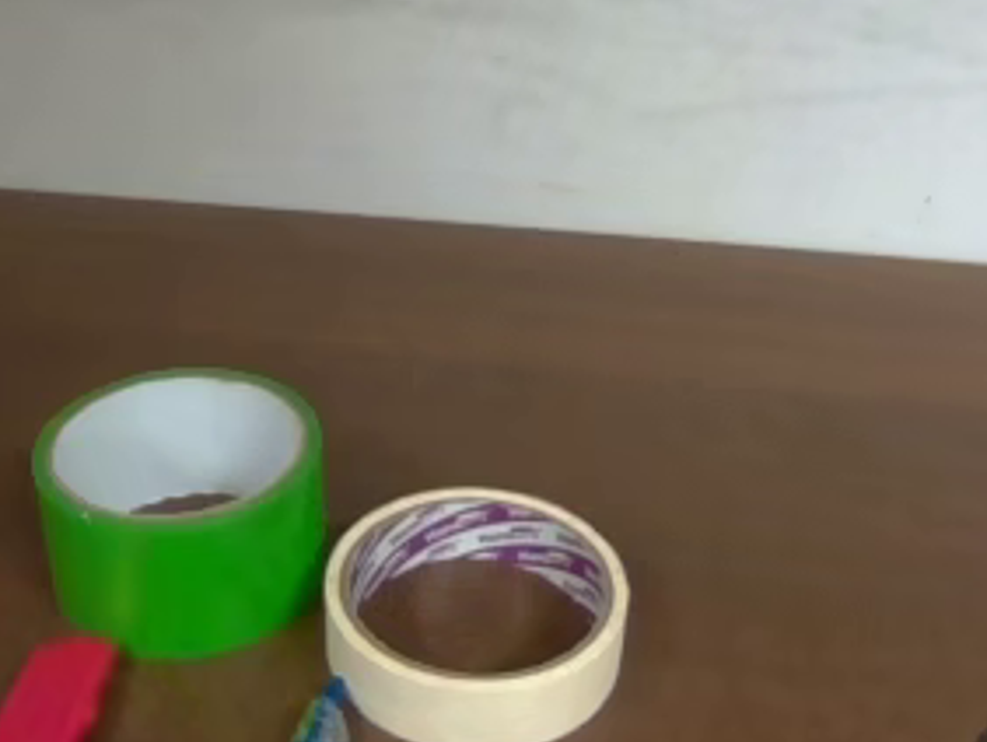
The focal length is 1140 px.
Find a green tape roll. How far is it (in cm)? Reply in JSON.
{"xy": [183, 442], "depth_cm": 40.1}
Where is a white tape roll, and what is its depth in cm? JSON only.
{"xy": [446, 712], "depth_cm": 30.5}
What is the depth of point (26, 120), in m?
0.665
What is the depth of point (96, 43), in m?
0.634
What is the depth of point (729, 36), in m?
0.567
